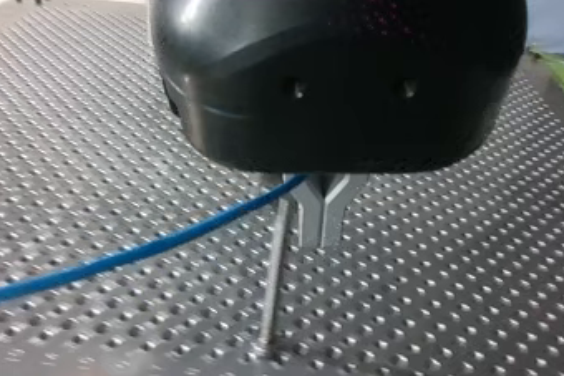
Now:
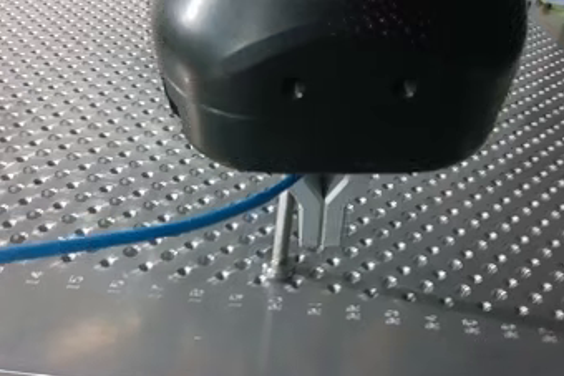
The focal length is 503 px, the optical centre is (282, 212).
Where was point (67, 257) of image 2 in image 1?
[77, 337]
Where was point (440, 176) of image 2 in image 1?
[421, 245]
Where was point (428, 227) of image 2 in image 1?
[408, 302]
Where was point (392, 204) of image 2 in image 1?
[374, 277]
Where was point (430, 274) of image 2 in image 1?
[406, 349]
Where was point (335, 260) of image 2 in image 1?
[319, 336]
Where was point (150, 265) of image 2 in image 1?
[152, 345]
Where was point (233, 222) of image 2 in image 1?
[228, 298]
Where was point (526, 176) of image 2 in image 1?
[502, 244]
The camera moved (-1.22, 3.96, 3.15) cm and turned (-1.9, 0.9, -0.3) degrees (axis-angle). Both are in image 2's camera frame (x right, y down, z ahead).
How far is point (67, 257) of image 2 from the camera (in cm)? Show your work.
In image 1: (77, 337)
Lens distortion: small
Corrected for the turn = (77, 337) rotated by (1.9, -0.9, 0.3) degrees = (69, 319)
Shift in y = 319 − 257 = 62 px
Pixels from centre = 319 − 212 = 107 px
Depth = (focal length × move down − pixels from centre × move ahead) ÷ shift = (503 × 3.96 − 107 × 3.15) ÷ 62 = (1991.88 − 337.05) ÷ 62 = 1654.83 ÷ 62 = 26.7 cm
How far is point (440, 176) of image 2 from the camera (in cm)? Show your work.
In image 1: (421, 245)
Lens distortion: small
Corrected for the turn = (421, 245) rotated by (1.9, -0.9, 0.3) degrees = (412, 229)
Shift in y = 229 − 176 = 53 px
Pixels from centre = 229 − 212 = 17 px
Depth = (focal length × move down − pixels from centre × move ahead) ÷ shift = (503 × 3.96 − 17 × 3.15) ÷ 53 = (1991.88 − 53.55) ÷ 53 = 1938.33 ÷ 53 = 36.6 cm
